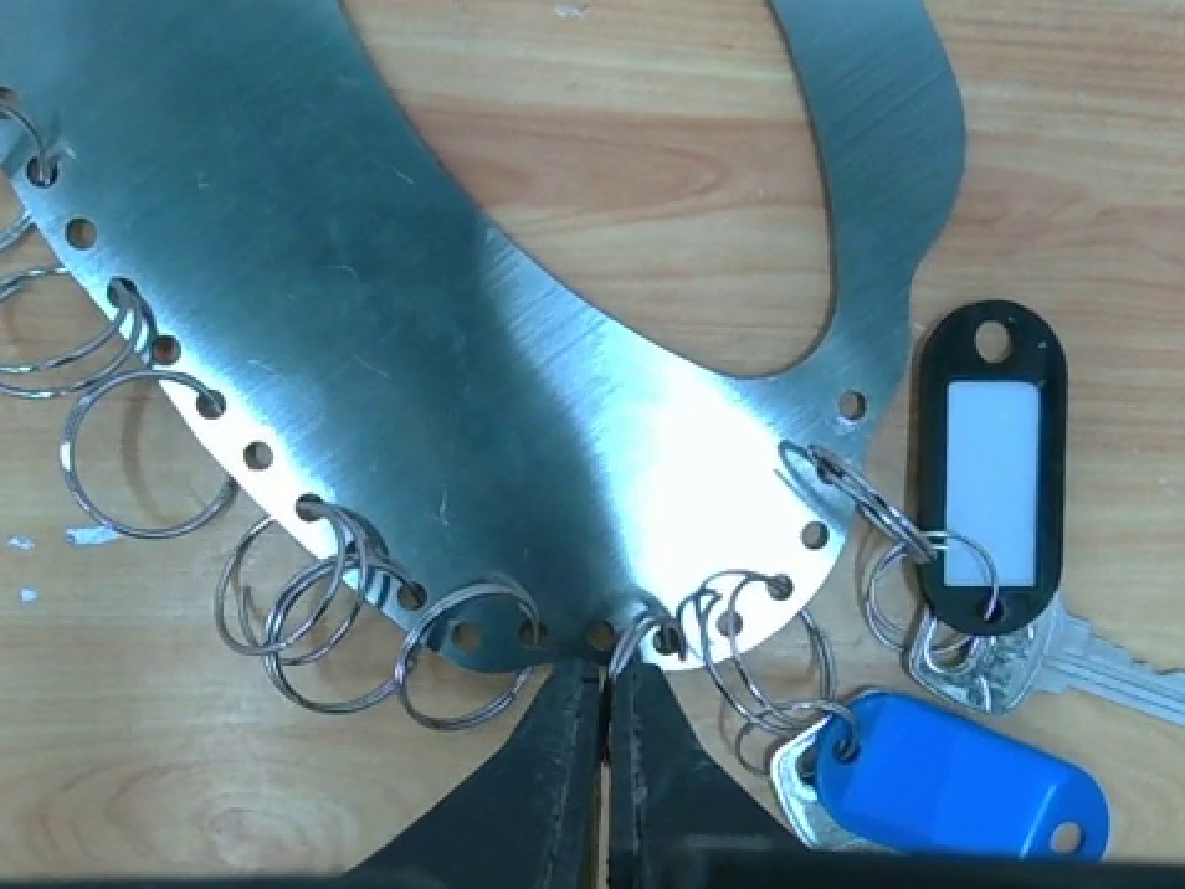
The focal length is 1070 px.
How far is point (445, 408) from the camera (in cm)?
15.0
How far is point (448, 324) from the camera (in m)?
0.149
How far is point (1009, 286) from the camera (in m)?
0.155
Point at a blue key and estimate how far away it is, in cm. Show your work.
Pixel: (945, 788)
Opposite edges: (814, 744), (1107, 842)
Apparent size = √((1107 - 814)² + (842 - 744)²) = 309 px
Physical size ≈ 4.7 cm
Depth = focal length × physical size / apparent size = 1070 × 4.7 / 309 = 16.3 cm
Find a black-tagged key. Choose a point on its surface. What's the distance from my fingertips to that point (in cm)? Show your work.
Where the fingertips would meet: at (560, 689), depth ≈ 14.9 cm
Black-tagged key: at (989, 381), depth ≈ 15.3 cm
Ahead = object depth - fingertip depth = 15.3 - 14.9 = 0.4 cm
Right of the fingertips ≈ 6.2 cm
Down from the fingertips ≈ -4.4 cm
Total distance = √(ahead² + right² + down²) = √(0.4² + 6.2² + (-4.4)²) = 7.6 cm
